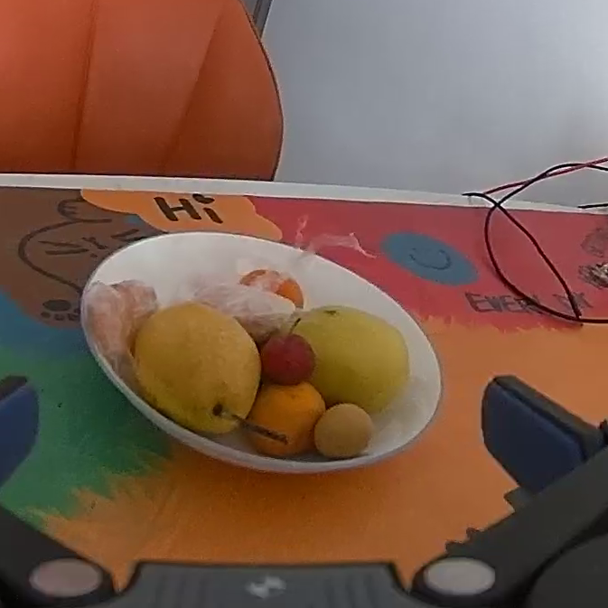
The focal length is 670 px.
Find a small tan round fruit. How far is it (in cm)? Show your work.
Pixel: (343, 433)
Edge pixels: (314, 431), (371, 431)
Apparent size = 371 − 314 = 57 px
Actual size ≈ 2.7 cm
Distance from the camera = focal length × actual size / apparent size = 670 × 2.7 / 57 = 31.7 cm
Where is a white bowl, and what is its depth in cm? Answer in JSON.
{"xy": [173, 261], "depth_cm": 41.7}
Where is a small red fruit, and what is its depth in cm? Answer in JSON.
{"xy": [288, 360], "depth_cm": 31.8}
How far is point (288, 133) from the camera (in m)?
1.929
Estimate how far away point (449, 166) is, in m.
1.366
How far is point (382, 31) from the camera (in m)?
1.570
